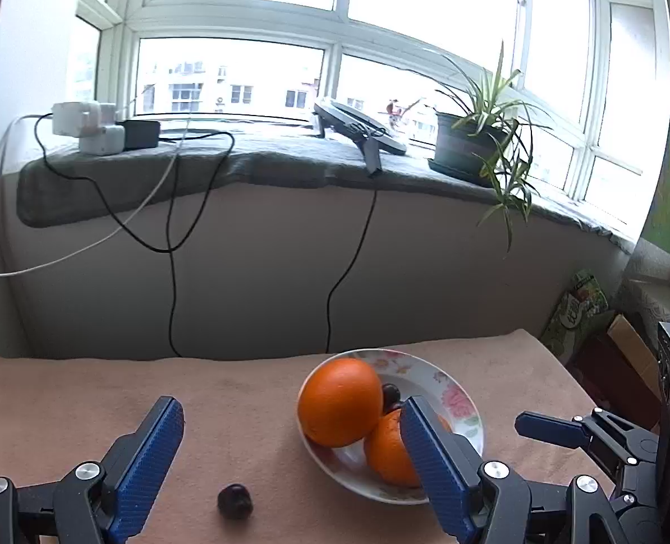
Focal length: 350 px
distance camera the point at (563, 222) 65.7 centimeters
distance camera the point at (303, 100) 113.4 centimeters
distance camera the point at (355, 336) 58.7 centimeters
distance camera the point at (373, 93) 117.5 centimeters
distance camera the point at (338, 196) 46.2 centimeters
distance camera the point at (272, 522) 20.2 centimeters
